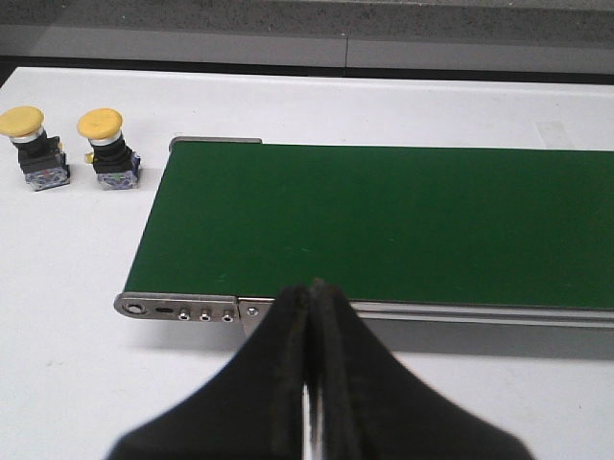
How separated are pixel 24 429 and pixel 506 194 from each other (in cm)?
38.1

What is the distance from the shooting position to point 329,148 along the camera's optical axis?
40.0cm

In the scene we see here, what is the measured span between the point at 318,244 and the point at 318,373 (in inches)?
9.37

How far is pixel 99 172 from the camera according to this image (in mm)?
442

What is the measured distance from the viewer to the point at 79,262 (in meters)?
0.405

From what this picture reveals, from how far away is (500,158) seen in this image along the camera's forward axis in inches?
15.39

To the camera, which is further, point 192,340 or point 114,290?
point 114,290

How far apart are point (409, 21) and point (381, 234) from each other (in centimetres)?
29.3

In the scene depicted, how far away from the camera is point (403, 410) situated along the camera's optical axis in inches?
2.56

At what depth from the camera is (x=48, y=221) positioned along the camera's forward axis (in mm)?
433

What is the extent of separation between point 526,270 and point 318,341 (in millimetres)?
266

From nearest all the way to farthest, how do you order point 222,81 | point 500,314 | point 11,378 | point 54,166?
point 500,314, point 11,378, point 54,166, point 222,81

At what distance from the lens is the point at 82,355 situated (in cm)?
35.0

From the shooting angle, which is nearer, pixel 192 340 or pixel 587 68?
pixel 192 340

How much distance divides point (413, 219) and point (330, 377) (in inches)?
11.08

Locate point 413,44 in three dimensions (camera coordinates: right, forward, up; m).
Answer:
(0.122, 0.551, 0.191)

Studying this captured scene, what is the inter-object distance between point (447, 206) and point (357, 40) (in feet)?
0.911

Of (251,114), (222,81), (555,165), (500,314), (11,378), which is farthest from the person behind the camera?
(222,81)

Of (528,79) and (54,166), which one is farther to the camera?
(528,79)

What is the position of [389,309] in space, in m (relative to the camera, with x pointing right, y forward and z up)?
(0.053, 0.304, -0.065)

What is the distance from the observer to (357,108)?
0.544m

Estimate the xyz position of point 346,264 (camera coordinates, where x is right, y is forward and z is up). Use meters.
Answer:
(0.027, 0.323, -0.039)

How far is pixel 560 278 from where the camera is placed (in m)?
0.315
